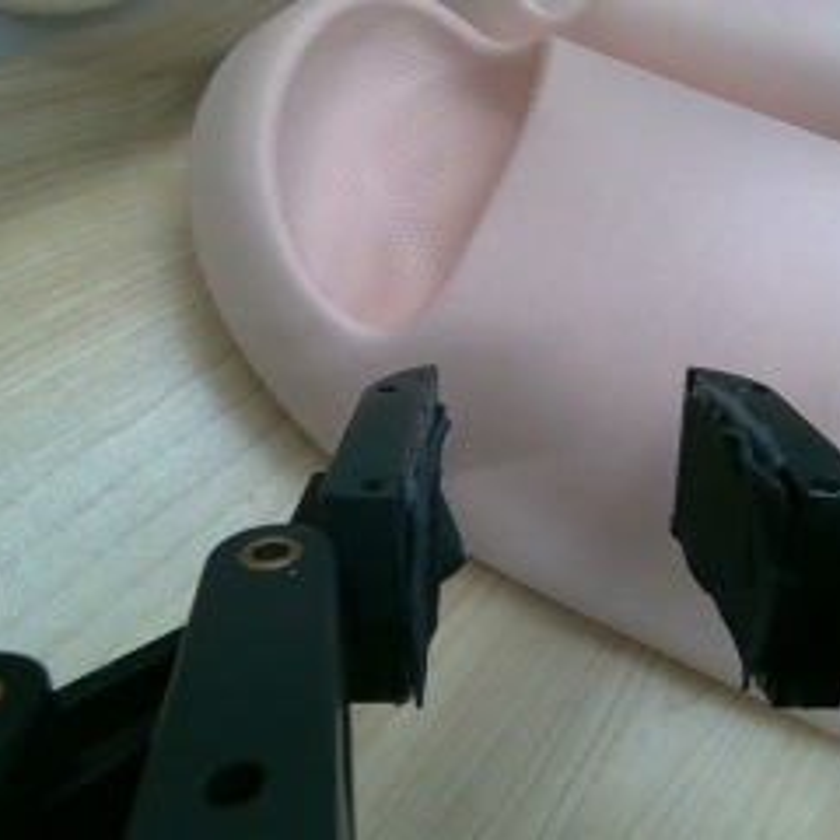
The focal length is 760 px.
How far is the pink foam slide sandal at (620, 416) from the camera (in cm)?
16.9
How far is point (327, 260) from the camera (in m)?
0.158
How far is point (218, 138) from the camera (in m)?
0.151
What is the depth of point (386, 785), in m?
0.147
